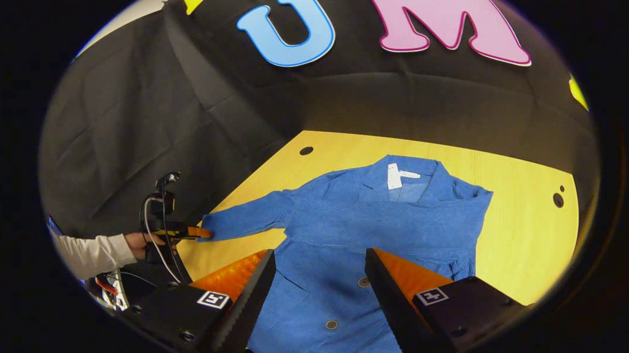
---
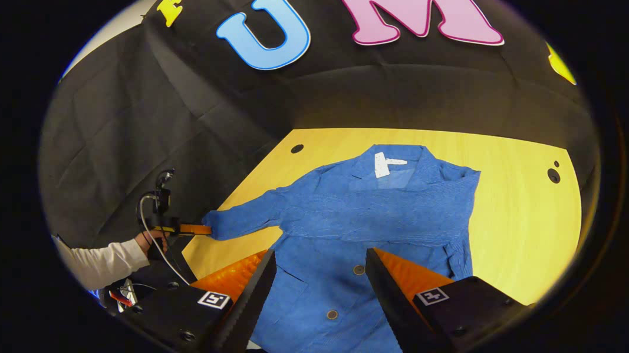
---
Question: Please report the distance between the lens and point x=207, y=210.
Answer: 981 millimetres

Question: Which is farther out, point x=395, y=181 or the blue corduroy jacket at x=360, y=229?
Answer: point x=395, y=181

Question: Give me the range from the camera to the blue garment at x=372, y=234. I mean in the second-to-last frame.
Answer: 330 millimetres

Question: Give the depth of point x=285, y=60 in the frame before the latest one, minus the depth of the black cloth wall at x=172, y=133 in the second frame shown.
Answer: -219 millimetres

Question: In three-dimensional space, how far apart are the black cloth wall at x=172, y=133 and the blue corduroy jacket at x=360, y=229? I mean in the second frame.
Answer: 956 millimetres

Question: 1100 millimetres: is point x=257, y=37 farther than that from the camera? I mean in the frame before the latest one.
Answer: nope

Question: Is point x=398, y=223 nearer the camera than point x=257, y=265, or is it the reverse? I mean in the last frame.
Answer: point x=257, y=265

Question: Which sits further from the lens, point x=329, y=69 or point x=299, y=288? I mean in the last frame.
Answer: point x=329, y=69

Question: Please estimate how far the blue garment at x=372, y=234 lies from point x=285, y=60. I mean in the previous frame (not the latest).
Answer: 622 millimetres

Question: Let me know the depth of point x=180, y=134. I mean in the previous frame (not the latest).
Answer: 740 millimetres

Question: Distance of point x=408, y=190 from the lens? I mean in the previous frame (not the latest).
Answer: 400 millimetres

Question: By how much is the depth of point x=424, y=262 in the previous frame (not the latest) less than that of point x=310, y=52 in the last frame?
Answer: 185 millimetres

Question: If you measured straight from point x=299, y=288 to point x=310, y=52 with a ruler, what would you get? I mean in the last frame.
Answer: 652 millimetres

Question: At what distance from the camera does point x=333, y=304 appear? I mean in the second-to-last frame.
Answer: 240 millimetres

